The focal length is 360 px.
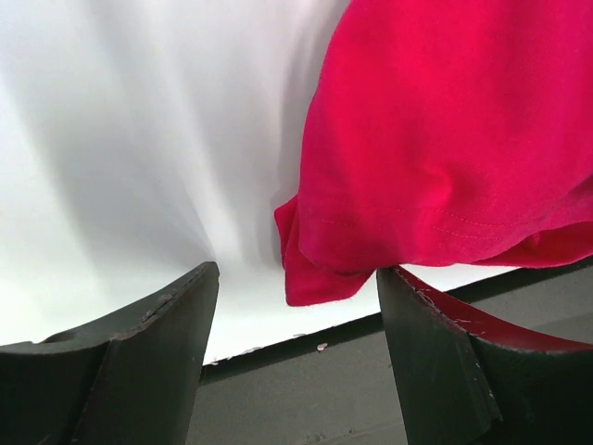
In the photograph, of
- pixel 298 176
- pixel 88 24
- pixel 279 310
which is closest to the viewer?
pixel 88 24

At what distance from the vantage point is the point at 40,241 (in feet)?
0.444

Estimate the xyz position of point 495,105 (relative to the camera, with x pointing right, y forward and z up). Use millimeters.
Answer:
(64, 117, 39)

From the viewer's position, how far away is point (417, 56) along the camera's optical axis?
115mm

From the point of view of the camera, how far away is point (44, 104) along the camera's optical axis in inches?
4.69

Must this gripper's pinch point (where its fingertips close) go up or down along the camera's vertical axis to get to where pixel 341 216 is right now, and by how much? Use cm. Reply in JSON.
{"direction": "up", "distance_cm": 2.1}

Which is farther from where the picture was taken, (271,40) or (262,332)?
(262,332)

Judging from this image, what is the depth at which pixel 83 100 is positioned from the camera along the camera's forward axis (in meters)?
0.121

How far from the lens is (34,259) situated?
0.138 m

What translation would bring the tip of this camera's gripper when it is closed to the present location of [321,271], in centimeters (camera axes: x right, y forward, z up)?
(1.1, -0.1, -0.1)

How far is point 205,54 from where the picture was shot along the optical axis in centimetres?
12.3

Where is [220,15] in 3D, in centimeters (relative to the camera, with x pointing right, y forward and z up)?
(-2.6, 11.9, 7.0)

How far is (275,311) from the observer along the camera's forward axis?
0.168 m

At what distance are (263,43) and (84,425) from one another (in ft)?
0.391

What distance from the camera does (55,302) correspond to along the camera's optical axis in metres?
0.146

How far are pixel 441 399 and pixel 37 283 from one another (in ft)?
0.489

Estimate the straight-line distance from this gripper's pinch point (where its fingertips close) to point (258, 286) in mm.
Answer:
22

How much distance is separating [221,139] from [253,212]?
0.103ft

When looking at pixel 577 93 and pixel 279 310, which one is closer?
pixel 577 93

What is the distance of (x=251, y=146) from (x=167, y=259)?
57 millimetres

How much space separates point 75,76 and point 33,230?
0.193ft

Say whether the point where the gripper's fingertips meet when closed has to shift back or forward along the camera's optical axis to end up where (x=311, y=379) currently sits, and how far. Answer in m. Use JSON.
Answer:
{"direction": "forward", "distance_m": 0.035}

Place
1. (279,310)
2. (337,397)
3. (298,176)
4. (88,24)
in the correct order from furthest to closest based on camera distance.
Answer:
(337,397) → (279,310) → (298,176) → (88,24)

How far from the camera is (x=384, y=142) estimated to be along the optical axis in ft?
0.409

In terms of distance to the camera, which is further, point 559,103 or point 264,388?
point 264,388

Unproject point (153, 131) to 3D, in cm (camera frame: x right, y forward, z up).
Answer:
(-5.2, 12.9, 3.4)

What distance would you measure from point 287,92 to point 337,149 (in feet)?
0.095
